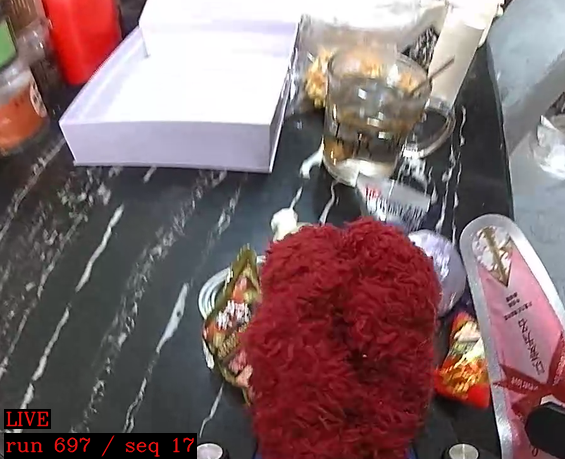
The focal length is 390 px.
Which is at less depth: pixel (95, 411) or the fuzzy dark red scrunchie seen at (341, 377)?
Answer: Between the fuzzy dark red scrunchie seen at (341, 377) and pixel (95, 411), the nearer to the camera turns out to be the fuzzy dark red scrunchie seen at (341, 377).
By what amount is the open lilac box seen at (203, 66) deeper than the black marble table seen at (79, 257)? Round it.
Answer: With the black marble table seen at (79, 257) set to zero depth, the open lilac box seen at (203, 66) sits at 17 cm.
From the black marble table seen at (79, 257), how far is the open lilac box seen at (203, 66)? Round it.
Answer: The vector from the black marble table seen at (79, 257) to the open lilac box seen at (203, 66) has a length of 30 cm.
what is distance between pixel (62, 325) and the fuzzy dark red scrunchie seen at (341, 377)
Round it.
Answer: Going straight from pixel (62, 325) to the fuzzy dark red scrunchie seen at (341, 377) covers 29 cm.
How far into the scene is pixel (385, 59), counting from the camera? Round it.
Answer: Pixel (385, 59) is at a depth of 31 cm.
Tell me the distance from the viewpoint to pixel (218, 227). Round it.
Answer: Pixel (218, 227) has a depth from the camera of 33 cm.
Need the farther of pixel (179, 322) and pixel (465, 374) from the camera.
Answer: Of the two, pixel (179, 322) and pixel (465, 374), the farther is pixel (179, 322).
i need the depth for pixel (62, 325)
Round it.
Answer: From the lens, pixel (62, 325) is about 28 cm away.
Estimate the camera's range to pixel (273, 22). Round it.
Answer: In camera coordinates, pixel (273, 22) has a depth of 45 cm.
